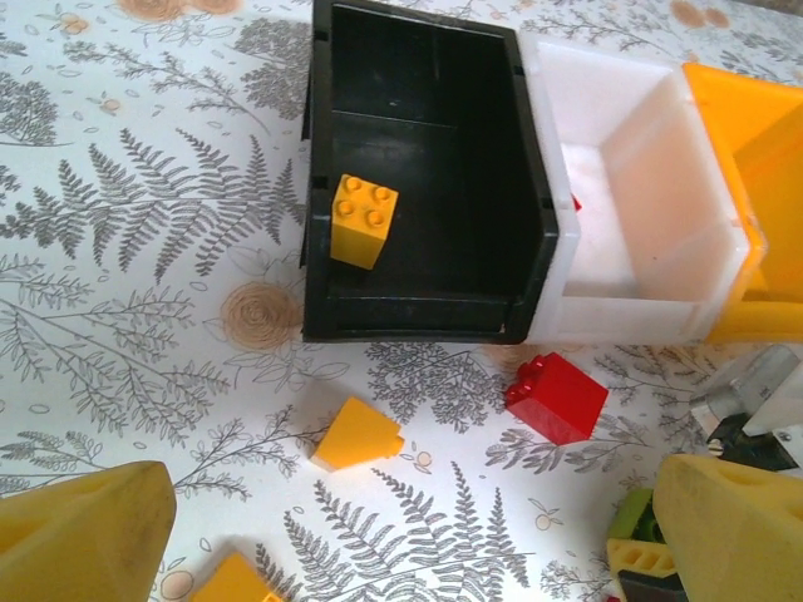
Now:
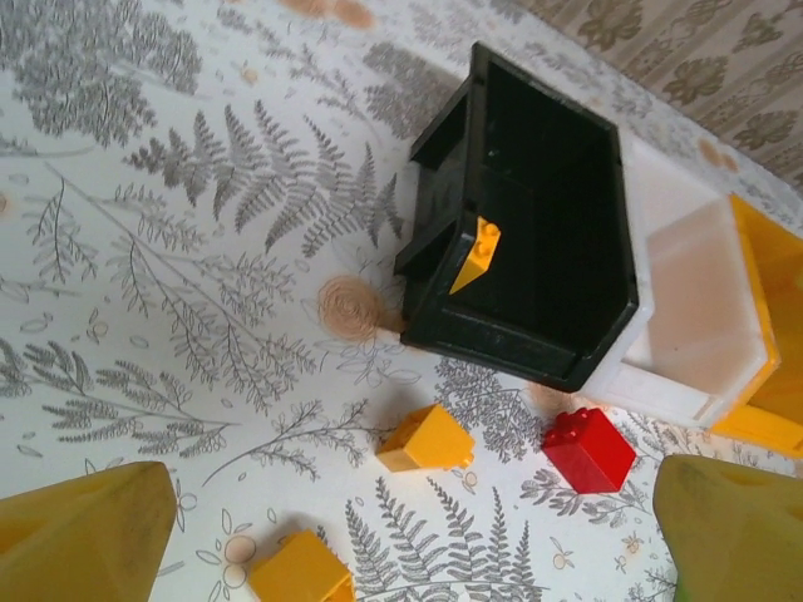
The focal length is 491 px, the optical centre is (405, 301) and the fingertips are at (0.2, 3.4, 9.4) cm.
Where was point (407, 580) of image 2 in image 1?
[364, 577]
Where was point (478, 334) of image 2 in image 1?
[385, 311]
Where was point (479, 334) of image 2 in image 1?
[386, 310]
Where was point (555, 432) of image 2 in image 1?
[514, 387]
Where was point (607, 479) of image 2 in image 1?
[575, 429]
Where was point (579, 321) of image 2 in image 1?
[509, 264]
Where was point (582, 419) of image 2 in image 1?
[537, 368]
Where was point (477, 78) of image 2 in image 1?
[318, 33]
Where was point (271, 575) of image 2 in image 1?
out of view
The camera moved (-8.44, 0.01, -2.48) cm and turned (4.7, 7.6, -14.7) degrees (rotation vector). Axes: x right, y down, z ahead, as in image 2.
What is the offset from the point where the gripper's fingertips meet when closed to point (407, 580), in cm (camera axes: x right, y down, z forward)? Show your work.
Match in image 1: (364, 577)
Lens distortion: small
Without the rotation = (364, 577) rotated by (-4.7, -7.6, 14.7) degrees = (213, 612)
Parallax in x = 213 − 407 = -194 px
Pixels from centre = 213 − 405 = -192 px
Depth = (focal length × move right − pixels from centre × move ahead) ÷ parallax = (491 × (-8.44) − (-192) × (-2.48)) ÷ (-194) = (-4144.04 − 476.16) ÷ (-194) = -4620.2 ÷ (-194) = 23.8 cm
Right of the camera ≈ 0.1 cm
Down from the camera ≈ 13.7 cm
From the fingertips = (right, down, depth) − fingertips = (0.1, 13.7, 23.8) − (0.2, 3.4, 9.4) = (-0.1, 10.3, 14.4) cm
Between the fingers? no
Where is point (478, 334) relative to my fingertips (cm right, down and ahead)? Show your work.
Match in image 1: (385, 311)
Lens distortion: small
Without the rotation = (385, 311) rotated by (-4.7, -7.6, 14.7) degrees = (312, 338)
Parallax in x = 312 − 478 = -166 px
Pixels from centre = 312 − 405 = -93 px
Depth = (focal length × move right − pixels from centre × move ahead) ÷ parallax = (491 × (-8.44) − (-93) × (-2.48)) ÷ (-166) = (-4144.04 − 230.64) ÷ (-166) = -4374.68 ÷ (-166) = 26.4 cm
Right of the camera = (x − centre x) × depth ÷ focal length = (478 − 405) × 26.4 ÷ 491 = 3.9 cm
Down from the camera = (y − centre y) × depth ÷ focal length = (334 − 301) × 26.4 ÷ 491 = 1.8 cm
From the fingertips = (right, down, depth) − fingertips = (3.9, 1.8, 26.4) − (0.2, 3.4, 9.4) = (3.7, -1.6, 17.0) cm
Between the fingers? no
